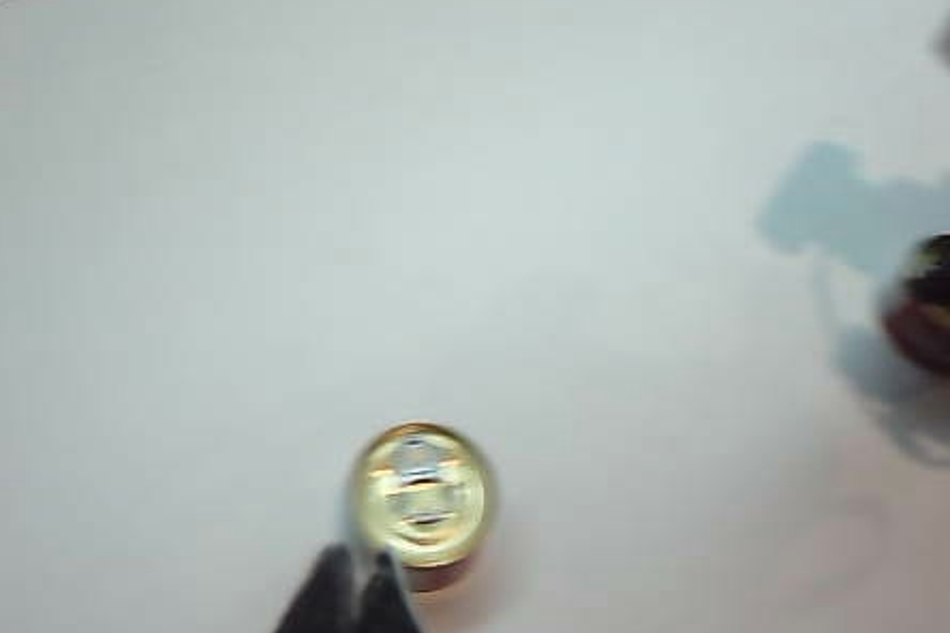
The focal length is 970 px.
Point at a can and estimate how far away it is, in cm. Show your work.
Pixel: (424, 495)
Opposite edges: (366, 445), (478, 548)
Span in the image = sqrt((478 - 366)^2 + (548 - 445)^2) = 152 px
Real span ≈ 5.1 cm
Depth = focal length * real span / span in the image = 970 * 5.1 / 152 = 32.5 cm
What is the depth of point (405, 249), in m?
0.470
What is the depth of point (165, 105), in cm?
50.9
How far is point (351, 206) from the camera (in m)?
0.482
